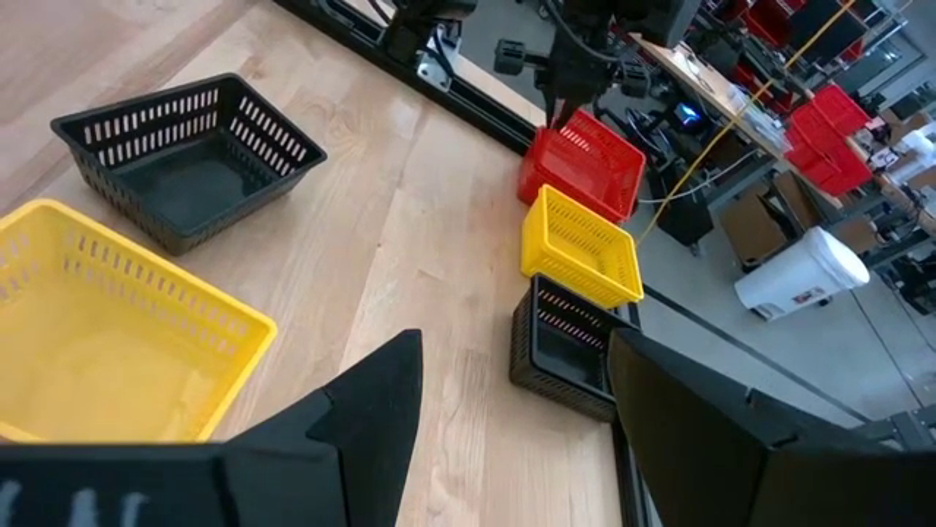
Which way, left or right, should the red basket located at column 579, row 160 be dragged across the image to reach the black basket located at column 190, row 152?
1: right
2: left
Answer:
2
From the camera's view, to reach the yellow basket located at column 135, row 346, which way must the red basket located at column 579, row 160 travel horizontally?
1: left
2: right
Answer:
1
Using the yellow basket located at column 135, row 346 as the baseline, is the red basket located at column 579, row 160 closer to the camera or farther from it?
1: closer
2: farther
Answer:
2
